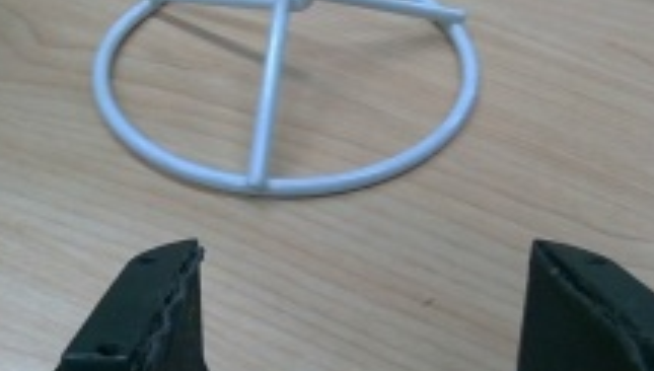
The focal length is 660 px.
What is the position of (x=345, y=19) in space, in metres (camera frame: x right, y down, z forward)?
(0.007, -0.064, 0.264)

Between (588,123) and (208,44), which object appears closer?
(588,123)

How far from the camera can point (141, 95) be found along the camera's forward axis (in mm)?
228

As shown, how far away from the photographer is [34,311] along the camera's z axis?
166 millimetres

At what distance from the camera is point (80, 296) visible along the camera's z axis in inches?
6.66

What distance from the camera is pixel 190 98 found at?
0.747 feet

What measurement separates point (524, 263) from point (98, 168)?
129mm

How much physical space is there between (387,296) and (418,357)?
1.9cm

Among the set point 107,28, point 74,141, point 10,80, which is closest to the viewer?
point 74,141

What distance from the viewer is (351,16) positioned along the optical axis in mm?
266

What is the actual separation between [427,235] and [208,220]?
0.062 metres

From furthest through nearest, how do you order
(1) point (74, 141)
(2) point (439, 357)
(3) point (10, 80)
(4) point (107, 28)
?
(4) point (107, 28) → (3) point (10, 80) → (1) point (74, 141) → (2) point (439, 357)

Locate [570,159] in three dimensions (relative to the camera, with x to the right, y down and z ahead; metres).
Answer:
(0.076, -0.008, 0.211)

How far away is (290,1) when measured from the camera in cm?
21.8

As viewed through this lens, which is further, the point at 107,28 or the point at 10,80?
the point at 107,28

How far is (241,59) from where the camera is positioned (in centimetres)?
24.4

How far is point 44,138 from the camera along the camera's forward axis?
0.212 metres

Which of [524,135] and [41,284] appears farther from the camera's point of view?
[524,135]

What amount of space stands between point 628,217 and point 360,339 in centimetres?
9.0

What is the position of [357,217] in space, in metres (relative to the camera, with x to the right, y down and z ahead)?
(0.009, 0.010, 0.192)

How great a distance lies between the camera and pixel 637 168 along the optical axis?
209 mm

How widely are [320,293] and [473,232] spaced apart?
0.048m

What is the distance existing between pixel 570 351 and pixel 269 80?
0.139 m
